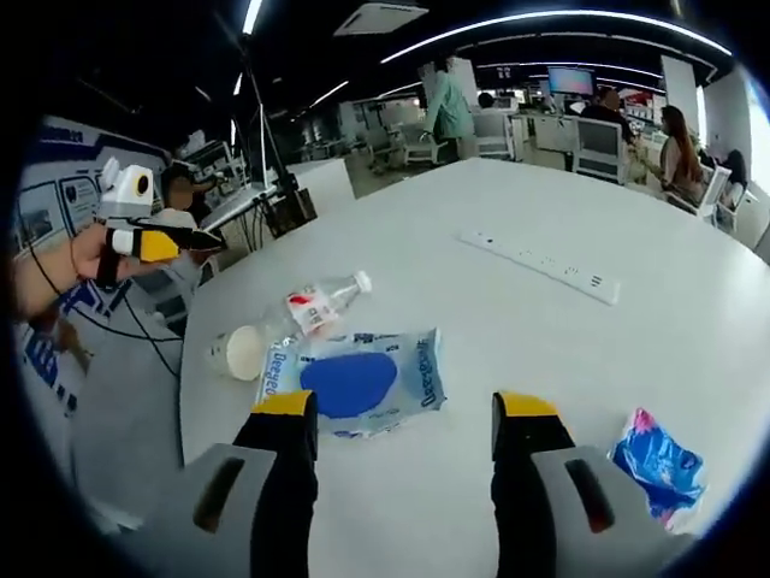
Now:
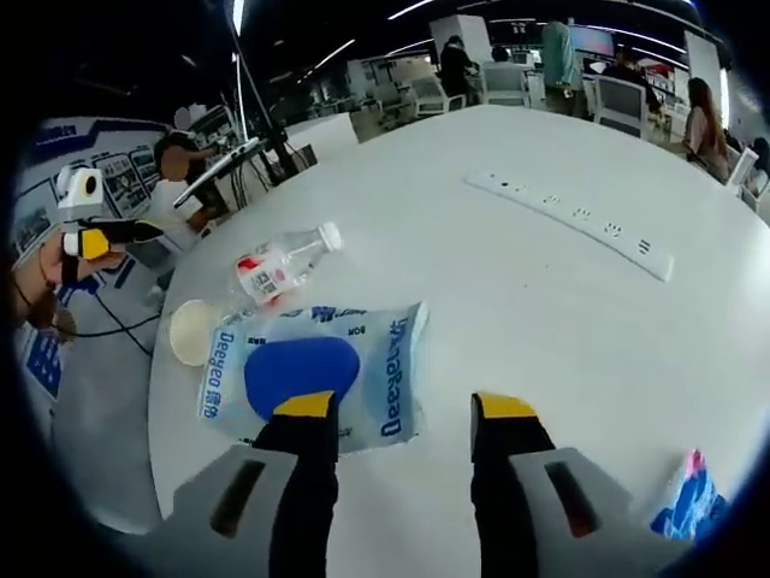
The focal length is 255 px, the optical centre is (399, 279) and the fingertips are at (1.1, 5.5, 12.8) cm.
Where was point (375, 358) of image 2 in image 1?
[409, 364]
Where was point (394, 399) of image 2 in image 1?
[427, 383]
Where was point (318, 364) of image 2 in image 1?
[363, 372]
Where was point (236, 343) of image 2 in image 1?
[288, 361]
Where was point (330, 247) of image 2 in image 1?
[362, 290]
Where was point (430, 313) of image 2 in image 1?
[442, 337]
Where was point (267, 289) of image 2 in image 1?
[314, 320]
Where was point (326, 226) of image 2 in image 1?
[359, 274]
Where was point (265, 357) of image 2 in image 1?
[318, 370]
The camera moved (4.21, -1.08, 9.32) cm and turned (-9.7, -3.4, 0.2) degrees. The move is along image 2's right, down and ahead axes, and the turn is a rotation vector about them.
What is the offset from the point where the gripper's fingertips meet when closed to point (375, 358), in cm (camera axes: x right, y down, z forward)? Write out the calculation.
Same point in image 1: (409, 364)
Lens distortion: small
Corrected for the turn = (409, 364) rotated by (9.7, 3.4, -0.2) degrees = (424, 318)
Disparity in x = 424 - 375 = 49 px
Pixels from centre = 424 - 399 = 25 px
Depth = (focal length × move right - pixels from centre × move ahead) / disparity = (255 × 4.21 - 25 × 9.32) / 49 = (1073.55 - 233) / 49 = 840.55 / 49 = 17.2 cm
Right of the camera ≈ -1.7 cm
Down from the camera ≈ 5.5 cm
Offset = (right, down, depth) - fingertips = (-1.7, 5.5, 17.2) - (1.1, 5.5, 12.8) = (-2.8, 0.0, 4.4) cm
Is that point where the fingertips would close? no
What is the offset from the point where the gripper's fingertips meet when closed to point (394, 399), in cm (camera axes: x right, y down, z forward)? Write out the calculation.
Same point in image 1: (427, 383)
Lens distortion: small
Corrected for the turn = (427, 383) rotated by (9.7, 3.4, -0.2) degrees = (441, 336)
Disparity in y = 336 - 399 = -63 px
Pixels from centre = 336 - 279 = 57 px
Depth = (focal length × move down - pixels from centre × move ahead) / disparity = (255 × (-1.08) - 57 × 9.32) / (-63) = (-275.4 - 531.24) / (-63) = -806.64 / (-63) = 12.8 cm
Right of the camera ≈ -0.3 cm
Down from the camera ≈ 6.5 cm
Offset = (right, down, depth) - fingertips = (-0.3, 6.5, 12.8) - (1.1, 5.5, 12.8) = (-1.4, 1.0, 0.0) cm
Is that point where the fingertips would close? yes
